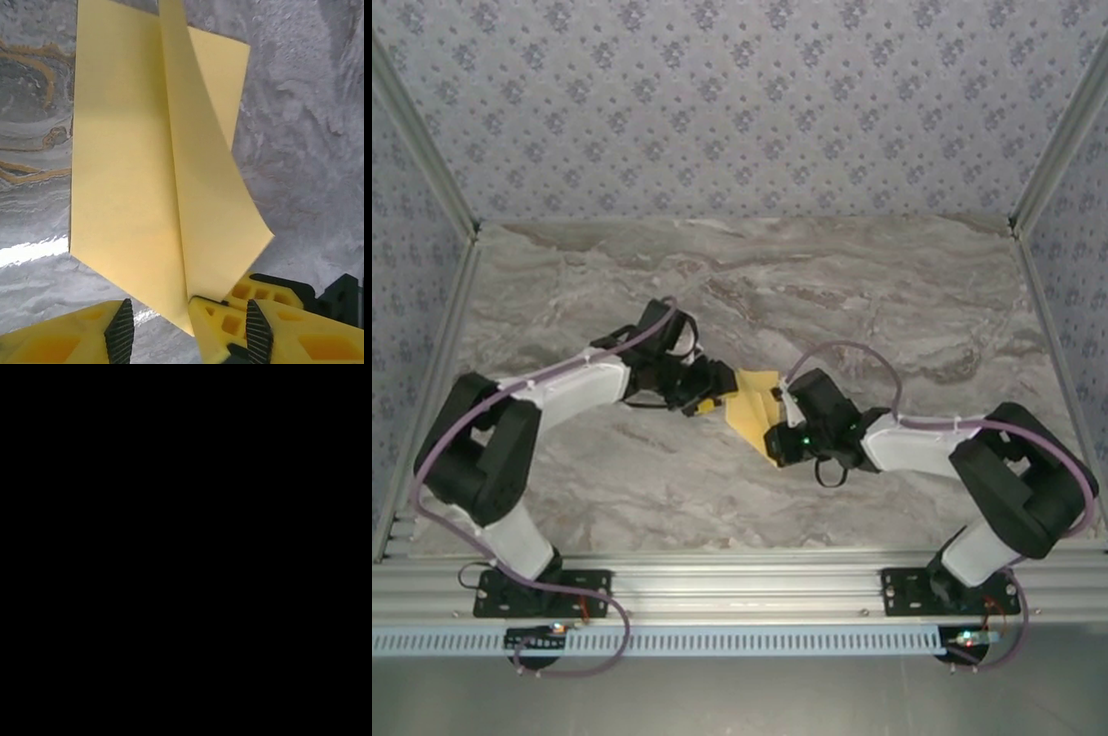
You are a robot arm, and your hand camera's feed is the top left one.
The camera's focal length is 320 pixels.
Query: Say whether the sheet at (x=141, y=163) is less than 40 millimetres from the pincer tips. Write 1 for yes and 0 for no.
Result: 0
